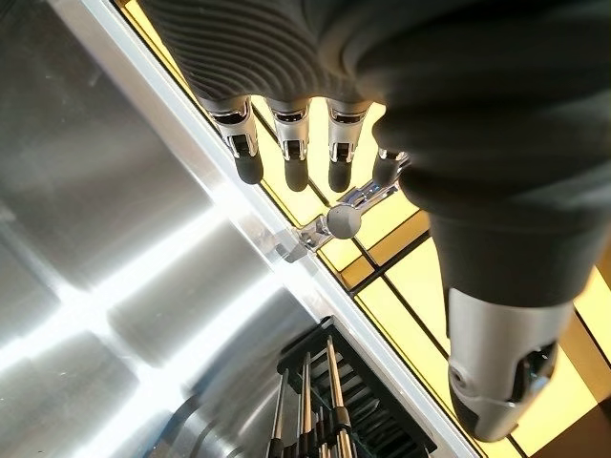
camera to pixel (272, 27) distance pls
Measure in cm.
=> Looks like 6.4cm.
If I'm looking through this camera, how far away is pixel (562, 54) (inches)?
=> Roughly 1.5in from the viewpoint.
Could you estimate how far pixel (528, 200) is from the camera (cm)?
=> About 4.8cm.
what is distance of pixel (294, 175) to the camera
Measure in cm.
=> Depth: 19.6cm.
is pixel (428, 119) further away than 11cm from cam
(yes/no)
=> No
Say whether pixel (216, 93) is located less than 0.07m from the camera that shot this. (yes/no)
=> No
